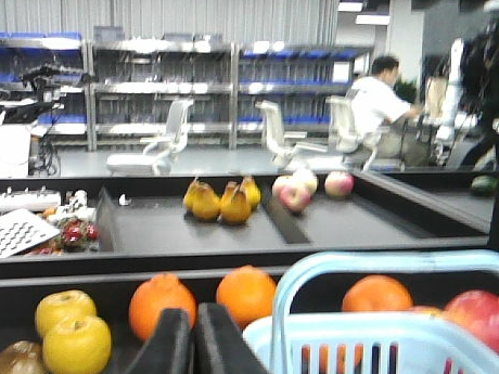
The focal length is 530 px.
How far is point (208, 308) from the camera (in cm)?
11.8
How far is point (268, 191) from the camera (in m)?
1.513
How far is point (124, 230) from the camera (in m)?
1.266
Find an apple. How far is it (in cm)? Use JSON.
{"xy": [68, 304], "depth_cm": 70.9}
